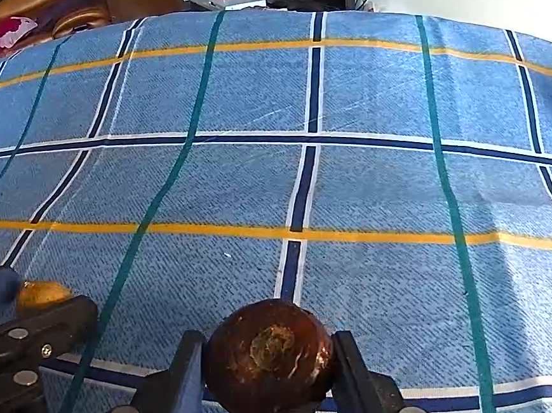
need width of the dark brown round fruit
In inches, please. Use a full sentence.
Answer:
A grasp on the dark brown round fruit requires a jaw opening of about 1.4 inches.
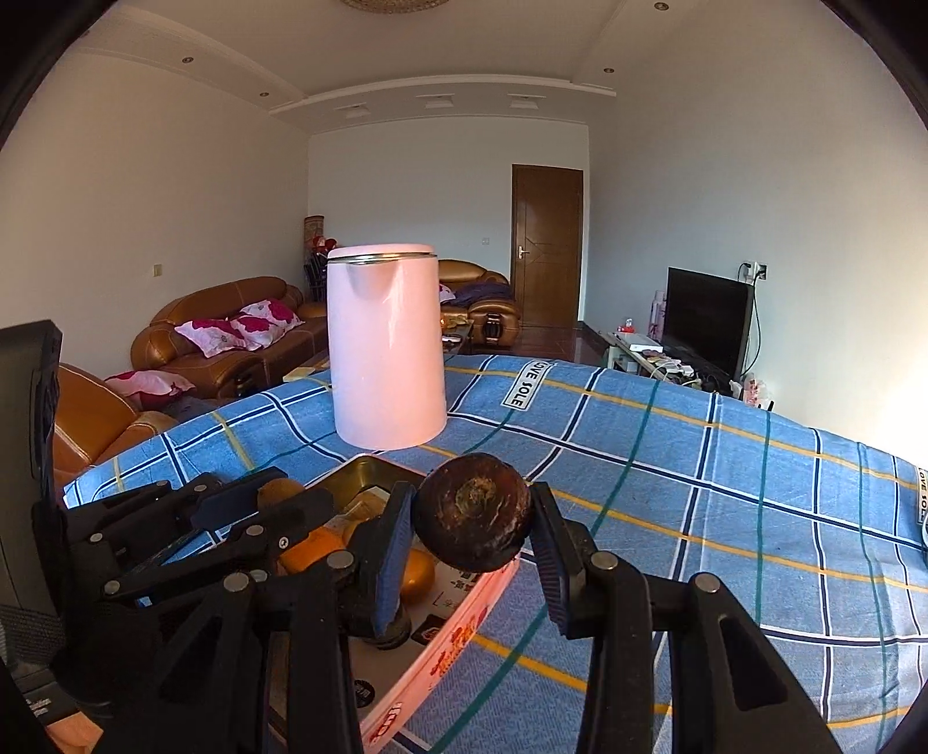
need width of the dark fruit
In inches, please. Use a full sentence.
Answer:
A grasp on the dark fruit requires a jaw opening of about 1.4 inches.
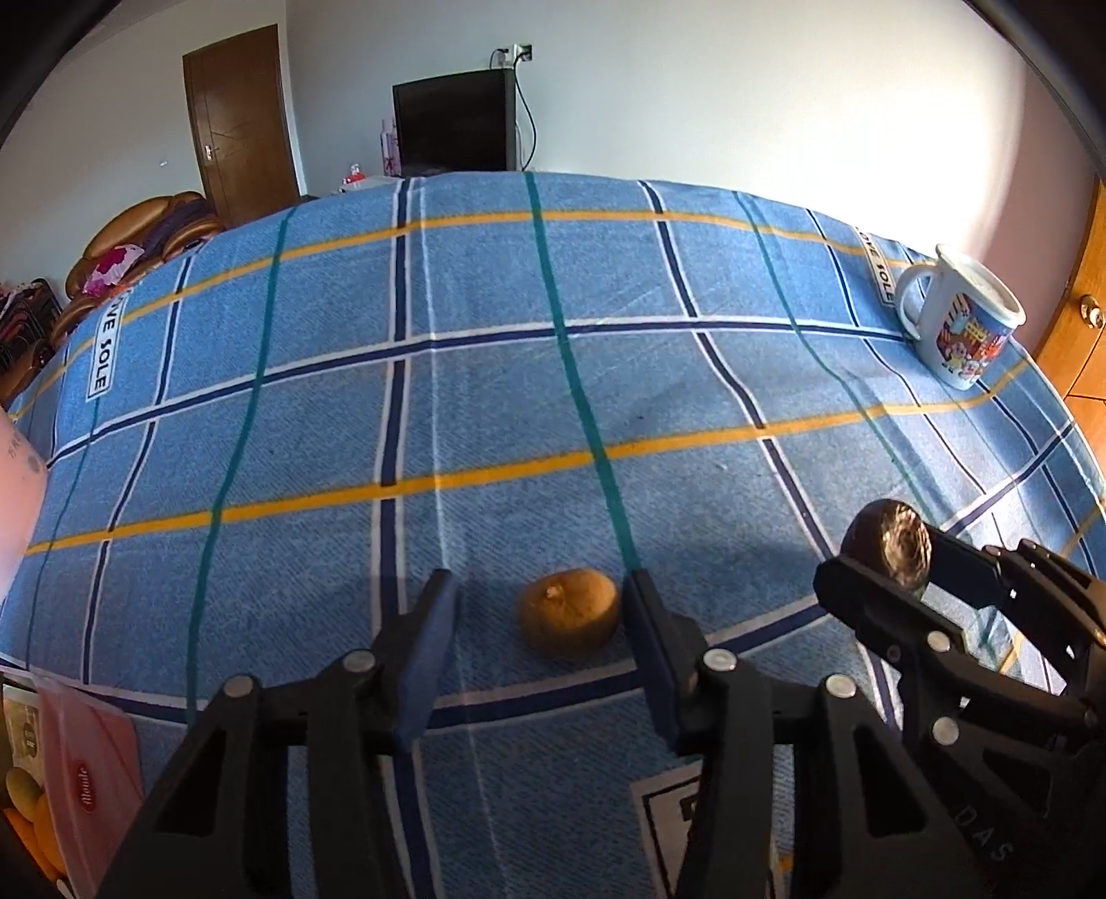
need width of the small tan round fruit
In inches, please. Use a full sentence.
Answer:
A grasp on the small tan round fruit requires a jaw opening of about 1.1 inches.
